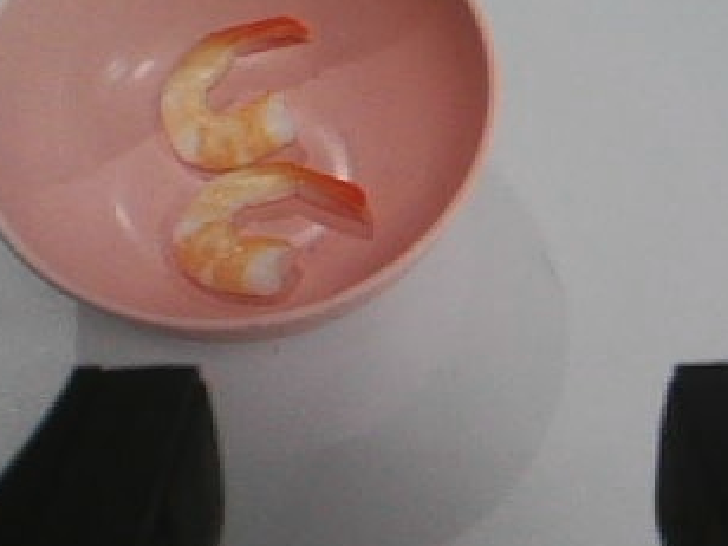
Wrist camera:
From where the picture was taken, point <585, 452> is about 32 centimetres away.
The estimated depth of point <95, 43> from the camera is 33 centimetres.
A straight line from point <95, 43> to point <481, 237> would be 12 centimetres long.
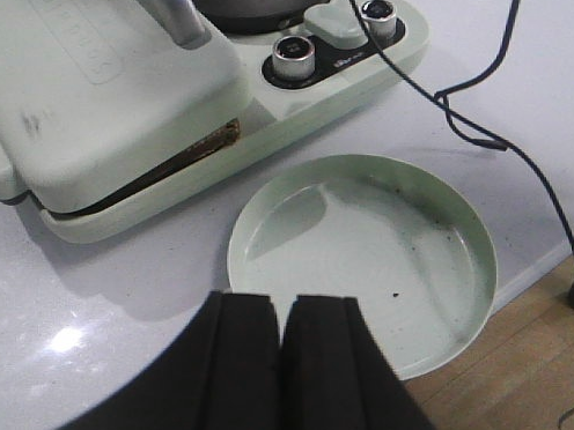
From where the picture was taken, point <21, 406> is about 36 centimetres away.
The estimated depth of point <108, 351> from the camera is 38 centimetres.
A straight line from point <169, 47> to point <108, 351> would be 21 centimetres long.
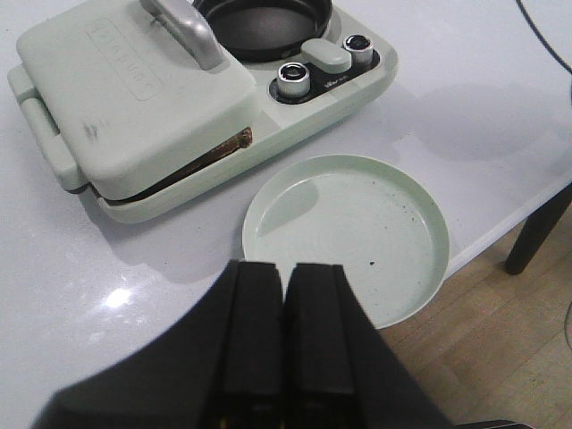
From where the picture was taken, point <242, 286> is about 10 centimetres away.
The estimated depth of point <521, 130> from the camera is 49 centimetres.
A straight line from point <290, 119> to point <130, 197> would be 17 centimetres long.
